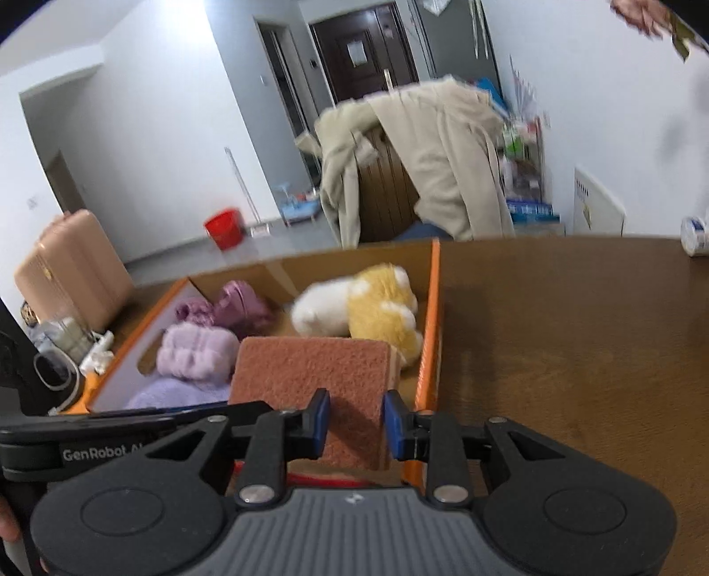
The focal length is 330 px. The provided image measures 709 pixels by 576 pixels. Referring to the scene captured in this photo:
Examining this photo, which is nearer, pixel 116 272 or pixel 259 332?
pixel 259 332

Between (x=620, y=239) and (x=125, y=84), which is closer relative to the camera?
(x=620, y=239)

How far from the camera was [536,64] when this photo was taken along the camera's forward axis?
3.252 feet

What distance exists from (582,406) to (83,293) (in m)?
0.73

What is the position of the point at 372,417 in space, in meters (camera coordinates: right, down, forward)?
(0.007, 0.042, 0.140)

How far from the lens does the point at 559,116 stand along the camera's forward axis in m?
0.96

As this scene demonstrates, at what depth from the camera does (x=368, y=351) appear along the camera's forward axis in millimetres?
155

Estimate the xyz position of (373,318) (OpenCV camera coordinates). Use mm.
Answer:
(13, -1, 263)

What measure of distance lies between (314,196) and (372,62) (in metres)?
2.30

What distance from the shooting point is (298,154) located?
302.4cm

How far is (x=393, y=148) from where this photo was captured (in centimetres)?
81.4

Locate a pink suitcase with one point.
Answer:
(67,266)

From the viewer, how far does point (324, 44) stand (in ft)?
10.43

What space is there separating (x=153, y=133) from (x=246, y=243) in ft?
4.86

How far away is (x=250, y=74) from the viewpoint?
2156mm

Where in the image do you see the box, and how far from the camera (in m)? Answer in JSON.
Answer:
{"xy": [437, 310], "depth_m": 0.218}

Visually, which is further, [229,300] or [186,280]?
[186,280]

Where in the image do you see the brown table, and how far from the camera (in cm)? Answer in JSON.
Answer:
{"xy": [576, 355], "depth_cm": 23.3}

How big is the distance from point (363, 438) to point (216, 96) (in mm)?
2850

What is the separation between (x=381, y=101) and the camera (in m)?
0.76
